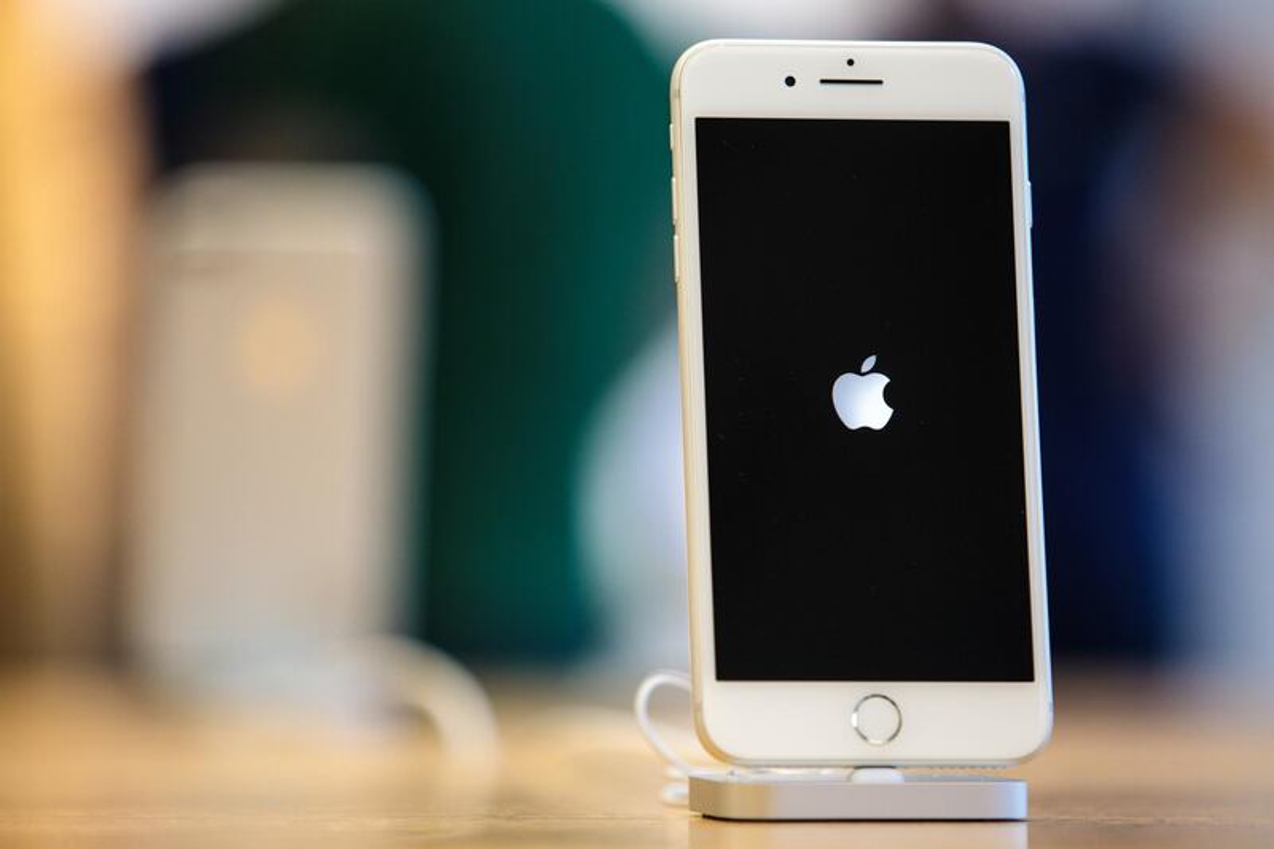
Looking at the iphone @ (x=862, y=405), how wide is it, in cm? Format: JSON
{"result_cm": 7.8}

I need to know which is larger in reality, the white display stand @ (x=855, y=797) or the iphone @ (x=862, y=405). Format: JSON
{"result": "iphone"}

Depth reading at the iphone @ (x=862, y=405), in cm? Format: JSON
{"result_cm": 56.1}

